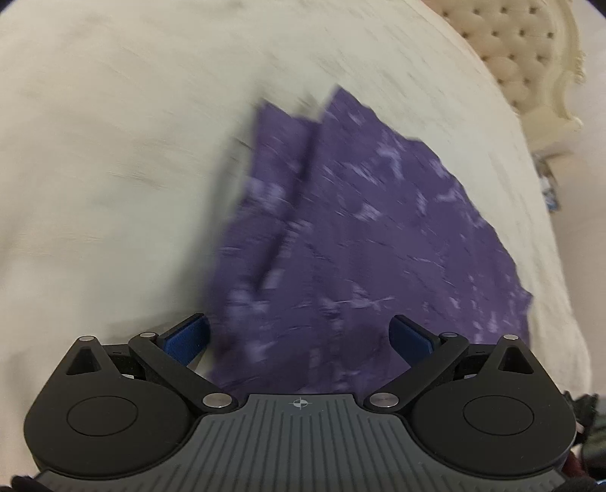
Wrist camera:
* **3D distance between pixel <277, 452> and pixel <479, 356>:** 7.6 cm
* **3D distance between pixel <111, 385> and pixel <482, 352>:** 12.1 cm
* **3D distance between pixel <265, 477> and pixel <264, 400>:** 2.4 cm
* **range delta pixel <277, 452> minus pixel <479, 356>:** -3.2 cm
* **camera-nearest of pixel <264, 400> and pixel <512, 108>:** Pixel <264, 400>
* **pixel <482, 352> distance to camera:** 8.1 cm
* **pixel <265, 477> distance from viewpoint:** 4.2 cm
